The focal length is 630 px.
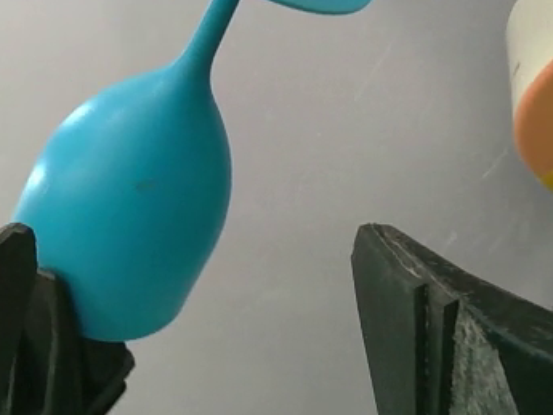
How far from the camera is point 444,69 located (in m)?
0.760

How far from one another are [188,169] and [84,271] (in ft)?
0.179

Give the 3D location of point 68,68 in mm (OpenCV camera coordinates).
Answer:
(-233, -156, 682)

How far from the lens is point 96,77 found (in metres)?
0.689

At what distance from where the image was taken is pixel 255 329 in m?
0.771

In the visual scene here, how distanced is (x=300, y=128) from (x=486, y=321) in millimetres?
660

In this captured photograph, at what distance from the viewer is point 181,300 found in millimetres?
251

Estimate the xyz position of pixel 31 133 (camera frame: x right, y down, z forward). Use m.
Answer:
(-0.276, -0.083, 0.687)

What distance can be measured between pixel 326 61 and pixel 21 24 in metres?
0.347

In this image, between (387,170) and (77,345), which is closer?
(77,345)

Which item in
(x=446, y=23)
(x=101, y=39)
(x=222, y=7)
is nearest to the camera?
(x=222, y=7)

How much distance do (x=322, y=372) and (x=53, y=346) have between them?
59.5cm

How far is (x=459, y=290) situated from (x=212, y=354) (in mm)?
694

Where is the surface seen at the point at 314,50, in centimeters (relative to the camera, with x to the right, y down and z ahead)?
(4.4, -18.3, 72.8)

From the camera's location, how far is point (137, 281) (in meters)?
0.225

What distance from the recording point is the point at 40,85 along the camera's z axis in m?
0.680

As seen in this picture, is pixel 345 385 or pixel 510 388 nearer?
pixel 510 388

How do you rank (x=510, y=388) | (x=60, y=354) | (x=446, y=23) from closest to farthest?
(x=510, y=388) → (x=60, y=354) → (x=446, y=23)

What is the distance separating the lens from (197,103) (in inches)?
8.14

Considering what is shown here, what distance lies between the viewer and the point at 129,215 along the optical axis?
211 mm

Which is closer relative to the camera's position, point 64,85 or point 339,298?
point 64,85

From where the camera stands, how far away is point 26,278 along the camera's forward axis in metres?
0.138

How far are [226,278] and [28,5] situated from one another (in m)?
0.384
